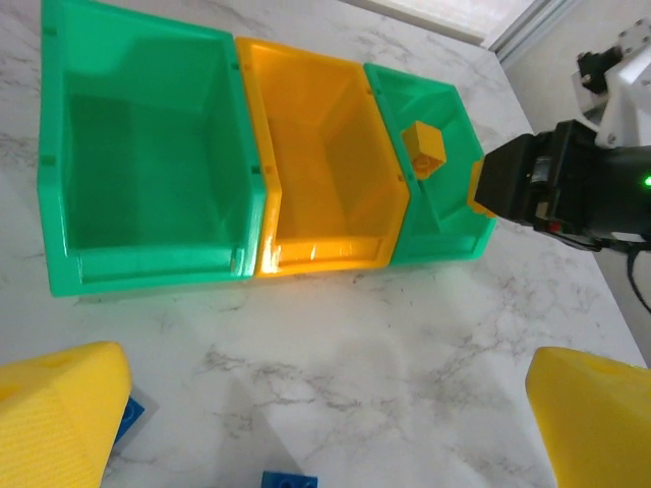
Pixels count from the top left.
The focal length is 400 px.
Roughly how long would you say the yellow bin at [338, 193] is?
roughly 181 mm

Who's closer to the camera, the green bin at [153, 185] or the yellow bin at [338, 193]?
the green bin

